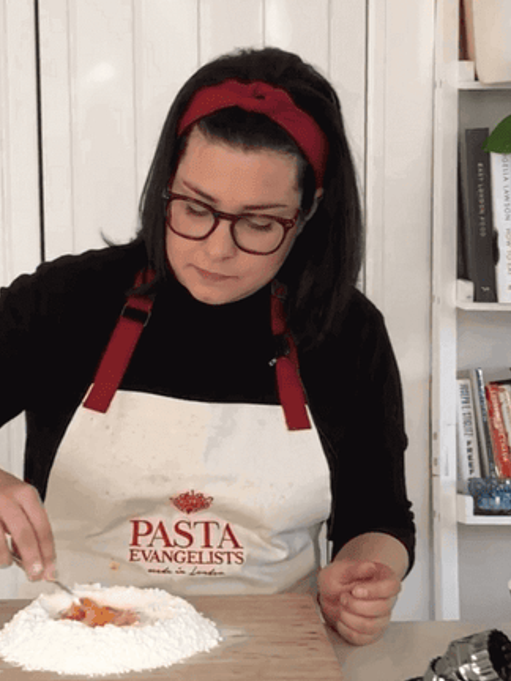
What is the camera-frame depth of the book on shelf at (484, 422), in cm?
245.9
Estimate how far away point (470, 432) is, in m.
2.457
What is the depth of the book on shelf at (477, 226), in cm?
237.3
